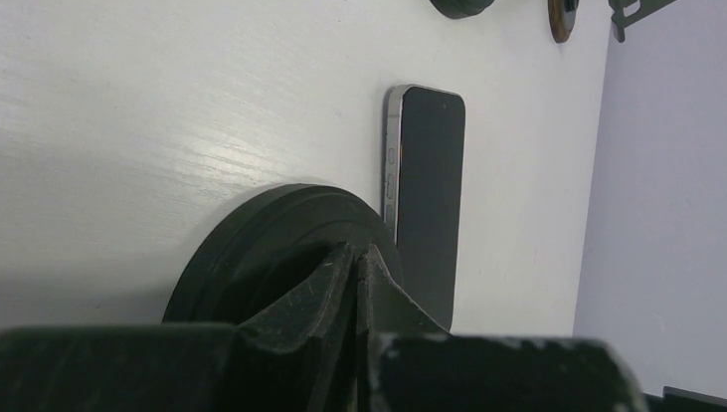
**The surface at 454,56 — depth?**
In this image, the depth of the surface at 454,56 is roughly 246 mm.

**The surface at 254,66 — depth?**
In this image, the depth of the surface at 254,66 is roughly 138 mm.

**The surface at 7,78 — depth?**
In this image, the depth of the surface at 7,78 is roughly 89 mm.

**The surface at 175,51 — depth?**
In this image, the depth of the surface at 175,51 is roughly 117 mm.

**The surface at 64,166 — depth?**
In this image, the depth of the surface at 64,166 is roughly 99 mm.

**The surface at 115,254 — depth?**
In this image, the depth of the surface at 115,254 is roughly 111 mm.

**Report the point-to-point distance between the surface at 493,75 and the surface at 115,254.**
The estimated distance from the surface at 115,254 to the surface at 493,75 is 263 mm.

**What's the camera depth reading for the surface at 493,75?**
Relative to the camera, the surface at 493,75 sits at a depth of 297 mm.

